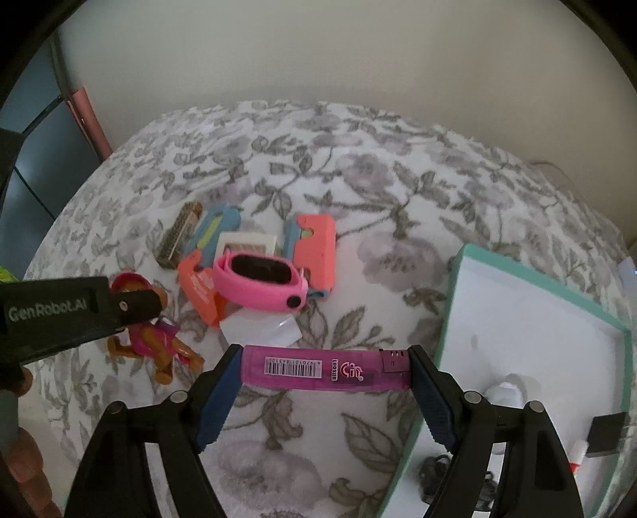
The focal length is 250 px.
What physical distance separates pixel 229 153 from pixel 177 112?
43.6 centimetres

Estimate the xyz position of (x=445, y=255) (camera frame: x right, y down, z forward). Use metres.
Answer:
(0.108, -0.022, 0.195)

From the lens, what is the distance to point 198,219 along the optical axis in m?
0.238

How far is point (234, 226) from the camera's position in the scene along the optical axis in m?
0.216

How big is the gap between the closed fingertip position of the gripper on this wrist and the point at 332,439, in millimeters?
68

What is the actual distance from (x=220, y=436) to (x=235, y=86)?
0.637 m

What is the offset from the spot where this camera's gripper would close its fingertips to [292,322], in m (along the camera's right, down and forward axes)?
(-0.019, -0.012, 0.014)

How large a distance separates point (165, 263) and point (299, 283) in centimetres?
15.2

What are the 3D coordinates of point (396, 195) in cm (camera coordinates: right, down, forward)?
(7.5, -8.6, 23.1)

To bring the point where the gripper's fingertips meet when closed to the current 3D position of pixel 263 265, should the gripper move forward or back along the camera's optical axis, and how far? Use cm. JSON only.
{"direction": "forward", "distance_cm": 3.1}

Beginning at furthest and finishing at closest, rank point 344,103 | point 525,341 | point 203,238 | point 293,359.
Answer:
point 344,103 → point 203,238 → point 525,341 → point 293,359

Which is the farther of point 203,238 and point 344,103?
point 344,103

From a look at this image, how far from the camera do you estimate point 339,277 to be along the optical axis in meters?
0.192

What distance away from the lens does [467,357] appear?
15.0 centimetres

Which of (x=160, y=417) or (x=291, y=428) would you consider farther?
(x=291, y=428)

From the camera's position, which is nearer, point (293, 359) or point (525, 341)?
point (293, 359)

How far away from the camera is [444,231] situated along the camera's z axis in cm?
20.7

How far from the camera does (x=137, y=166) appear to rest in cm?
34.0

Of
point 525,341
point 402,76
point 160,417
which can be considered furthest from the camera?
point 402,76

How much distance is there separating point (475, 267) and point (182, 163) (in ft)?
1.358

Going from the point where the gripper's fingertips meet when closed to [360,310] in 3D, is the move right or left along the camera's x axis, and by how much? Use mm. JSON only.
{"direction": "right", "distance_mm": 27}

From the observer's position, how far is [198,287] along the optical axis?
17.3 centimetres

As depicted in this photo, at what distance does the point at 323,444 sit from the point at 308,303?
0.336 feet

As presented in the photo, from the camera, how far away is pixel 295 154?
27.8 cm

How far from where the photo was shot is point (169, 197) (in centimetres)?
26.8

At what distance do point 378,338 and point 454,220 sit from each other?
143mm

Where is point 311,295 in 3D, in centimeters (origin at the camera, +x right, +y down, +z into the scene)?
(-0.8, 1.1, 18.1)
